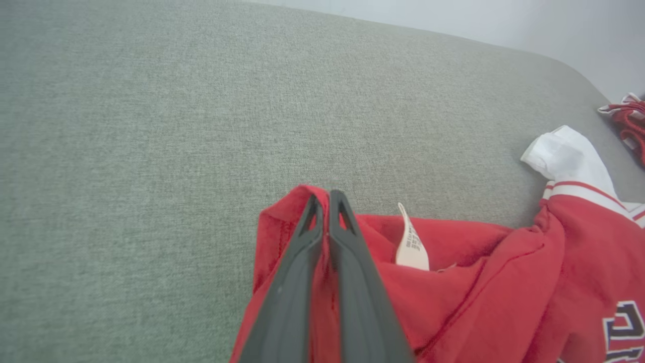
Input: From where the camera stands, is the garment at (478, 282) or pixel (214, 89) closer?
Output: the garment at (478, 282)
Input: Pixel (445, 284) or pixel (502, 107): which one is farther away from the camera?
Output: pixel (502, 107)
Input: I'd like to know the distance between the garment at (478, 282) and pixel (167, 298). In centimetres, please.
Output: 15 centimeters
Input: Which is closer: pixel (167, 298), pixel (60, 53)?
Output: pixel (167, 298)
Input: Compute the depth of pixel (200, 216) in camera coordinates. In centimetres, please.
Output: 13 centimeters
